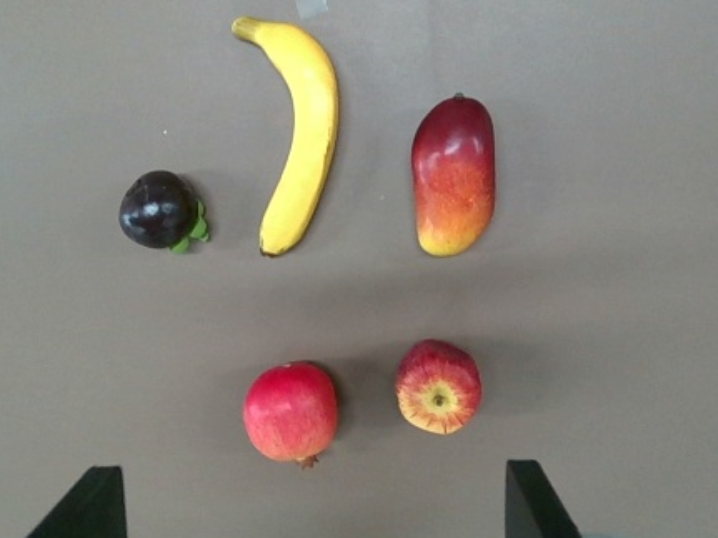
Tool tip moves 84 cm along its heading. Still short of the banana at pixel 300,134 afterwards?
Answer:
no
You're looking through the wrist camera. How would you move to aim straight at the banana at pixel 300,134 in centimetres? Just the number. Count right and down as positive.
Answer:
[-3.6, -10.9]
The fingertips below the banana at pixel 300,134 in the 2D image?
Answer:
yes
